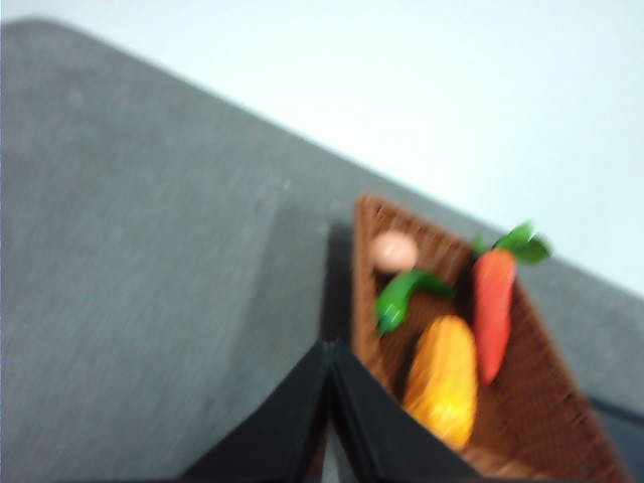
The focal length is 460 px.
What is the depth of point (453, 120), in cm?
76.0
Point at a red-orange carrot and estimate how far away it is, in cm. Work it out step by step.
Pixel: (493, 301)
Edge pixels: (474, 316), (509, 317)
Size in the image = √((509 − 474)² + (317 − 316)²) = 35 px
Actual size ≈ 3.4 cm
Distance = focal length × actual size / size in the image = 460 × 3.4 / 35 = 44.7 cm
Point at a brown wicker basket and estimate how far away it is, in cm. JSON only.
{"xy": [362, 263], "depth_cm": 35.9}
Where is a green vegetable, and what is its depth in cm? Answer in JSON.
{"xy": [403, 292], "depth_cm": 40.3}
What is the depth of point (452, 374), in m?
0.31
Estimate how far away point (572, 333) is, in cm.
61.4
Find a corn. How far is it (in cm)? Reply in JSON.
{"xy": [443, 380], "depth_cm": 29.8}
